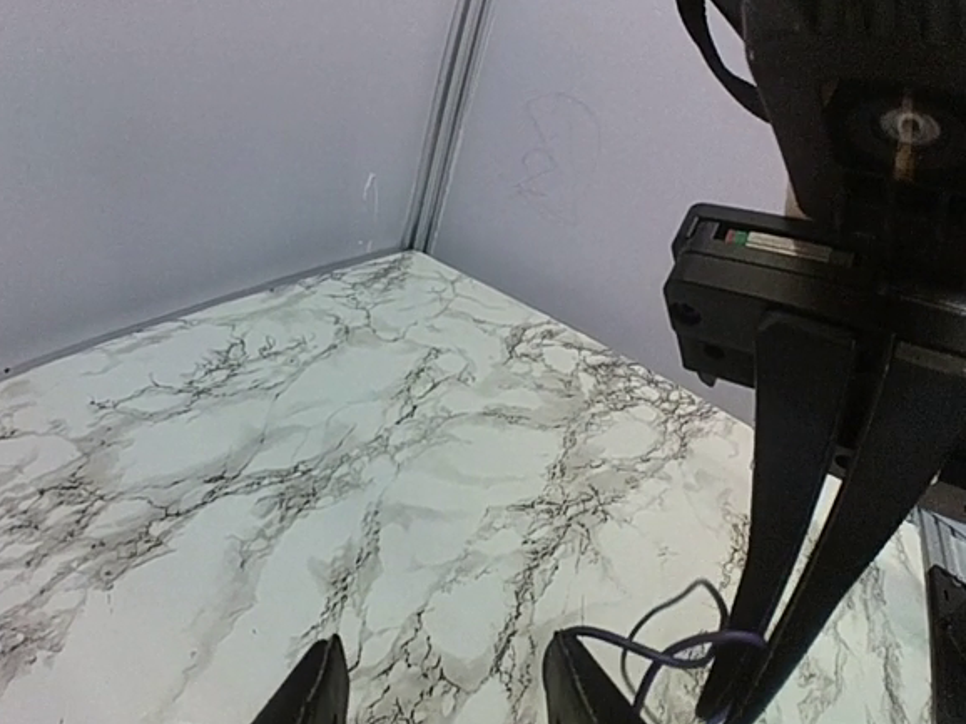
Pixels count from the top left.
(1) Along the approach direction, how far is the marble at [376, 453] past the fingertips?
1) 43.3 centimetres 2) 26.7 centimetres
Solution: 2) 26.7 centimetres
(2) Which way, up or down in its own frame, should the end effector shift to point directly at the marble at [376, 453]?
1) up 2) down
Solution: 2) down
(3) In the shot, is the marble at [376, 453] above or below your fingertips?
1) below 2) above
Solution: 2) above
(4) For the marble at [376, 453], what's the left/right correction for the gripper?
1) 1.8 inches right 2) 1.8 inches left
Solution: 2) 1.8 inches left
